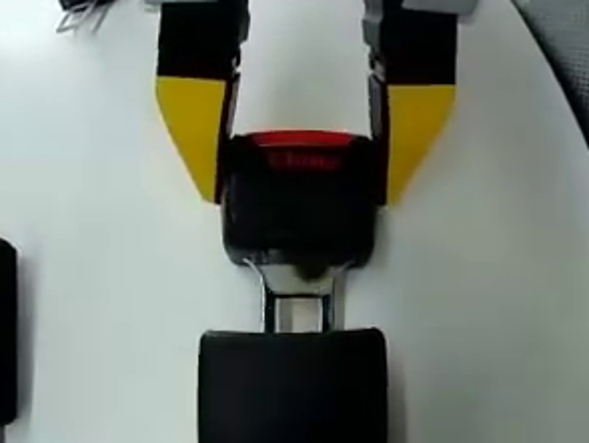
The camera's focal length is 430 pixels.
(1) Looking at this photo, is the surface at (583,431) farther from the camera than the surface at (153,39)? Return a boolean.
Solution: False
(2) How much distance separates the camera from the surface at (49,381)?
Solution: 12.6 cm.
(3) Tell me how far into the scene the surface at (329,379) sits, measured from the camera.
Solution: 9.7 cm.
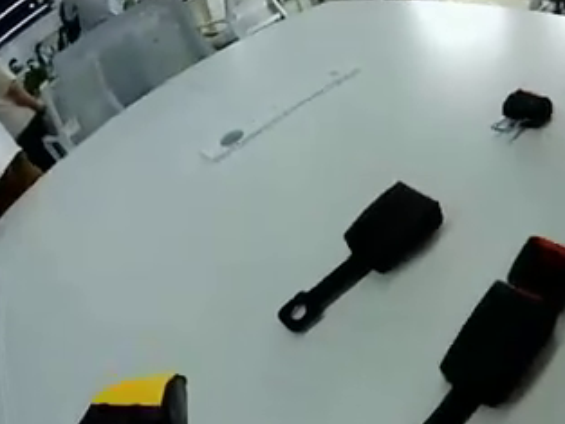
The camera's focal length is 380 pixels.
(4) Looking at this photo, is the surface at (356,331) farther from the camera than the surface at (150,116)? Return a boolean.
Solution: False
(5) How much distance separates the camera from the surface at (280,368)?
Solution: 27.1 cm.
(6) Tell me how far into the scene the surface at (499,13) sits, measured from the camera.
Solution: 63.0 cm.
